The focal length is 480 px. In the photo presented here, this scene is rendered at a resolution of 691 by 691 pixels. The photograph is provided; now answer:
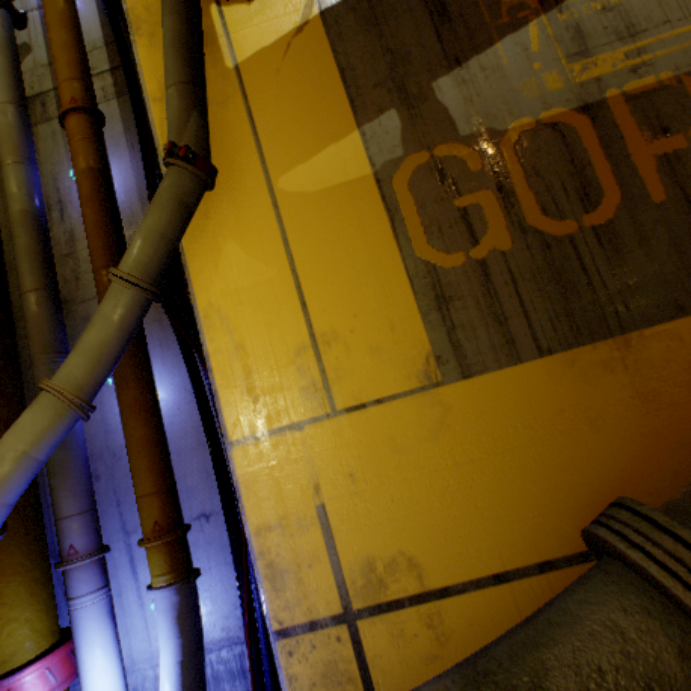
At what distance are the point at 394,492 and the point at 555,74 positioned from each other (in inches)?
108

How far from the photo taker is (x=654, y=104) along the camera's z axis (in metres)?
2.99

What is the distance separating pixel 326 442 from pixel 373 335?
2.25ft

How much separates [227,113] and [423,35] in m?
1.41

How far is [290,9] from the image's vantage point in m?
3.21

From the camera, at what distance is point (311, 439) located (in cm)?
286

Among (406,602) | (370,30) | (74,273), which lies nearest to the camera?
(406,602)

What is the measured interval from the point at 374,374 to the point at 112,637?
2224 millimetres

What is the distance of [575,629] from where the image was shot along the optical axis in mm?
1725

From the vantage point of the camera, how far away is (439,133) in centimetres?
304

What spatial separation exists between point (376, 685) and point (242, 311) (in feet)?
7.16

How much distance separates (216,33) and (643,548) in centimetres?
375

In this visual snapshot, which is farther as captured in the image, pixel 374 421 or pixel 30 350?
pixel 30 350

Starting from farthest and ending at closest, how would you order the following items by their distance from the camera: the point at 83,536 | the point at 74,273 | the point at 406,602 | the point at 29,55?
the point at 29,55
the point at 74,273
the point at 83,536
the point at 406,602

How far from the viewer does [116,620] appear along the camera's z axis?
10.6ft

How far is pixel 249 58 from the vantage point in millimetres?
3186

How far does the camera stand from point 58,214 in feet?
11.8

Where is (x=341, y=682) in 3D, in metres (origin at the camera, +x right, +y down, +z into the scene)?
(-0.04, 1.79, 2.70)

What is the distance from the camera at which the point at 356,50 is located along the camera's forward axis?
10.3 ft

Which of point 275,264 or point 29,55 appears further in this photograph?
point 29,55

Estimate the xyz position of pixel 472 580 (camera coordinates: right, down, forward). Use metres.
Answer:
(0.67, 1.25, 2.73)

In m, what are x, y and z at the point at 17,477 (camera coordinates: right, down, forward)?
(-1.66, 0.66, 2.36)

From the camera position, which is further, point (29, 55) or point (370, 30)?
point (29, 55)
